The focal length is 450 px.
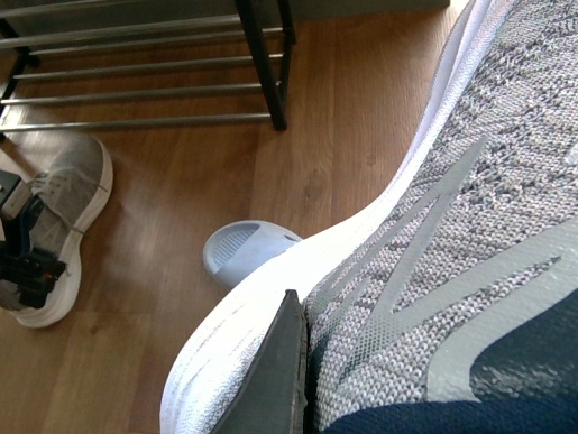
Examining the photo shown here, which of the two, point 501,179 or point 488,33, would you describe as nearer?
point 501,179

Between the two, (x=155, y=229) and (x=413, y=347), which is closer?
(x=413, y=347)

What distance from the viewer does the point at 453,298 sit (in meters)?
0.066

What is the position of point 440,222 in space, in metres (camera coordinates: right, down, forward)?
(0.026, 0.001, 0.079)

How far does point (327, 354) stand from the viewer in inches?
2.93

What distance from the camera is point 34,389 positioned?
591 mm

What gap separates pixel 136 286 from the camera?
0.629 m

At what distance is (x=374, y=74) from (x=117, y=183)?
45.0cm

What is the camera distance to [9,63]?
0.863 m

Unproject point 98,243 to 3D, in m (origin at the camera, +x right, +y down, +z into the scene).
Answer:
(-0.290, 0.041, 0.671)

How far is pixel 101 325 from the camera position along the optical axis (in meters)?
0.615

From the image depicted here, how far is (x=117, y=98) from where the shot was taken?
0.780 metres

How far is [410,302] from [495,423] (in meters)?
0.020

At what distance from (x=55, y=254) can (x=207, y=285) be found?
200 millimetres

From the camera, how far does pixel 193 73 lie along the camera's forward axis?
784 mm

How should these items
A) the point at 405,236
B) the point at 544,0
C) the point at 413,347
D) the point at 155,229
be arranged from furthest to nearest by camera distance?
1. the point at 155,229
2. the point at 544,0
3. the point at 405,236
4. the point at 413,347

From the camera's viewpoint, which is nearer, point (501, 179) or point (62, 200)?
point (501, 179)

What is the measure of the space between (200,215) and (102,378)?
10.01 inches

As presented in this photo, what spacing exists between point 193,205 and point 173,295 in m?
0.138

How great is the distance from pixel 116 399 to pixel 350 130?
1.616ft

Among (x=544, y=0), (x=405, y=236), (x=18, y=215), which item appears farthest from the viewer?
(x=18, y=215)

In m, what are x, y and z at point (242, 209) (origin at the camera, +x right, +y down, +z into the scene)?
(-0.067, -0.012, 0.649)

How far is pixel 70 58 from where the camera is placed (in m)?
0.851
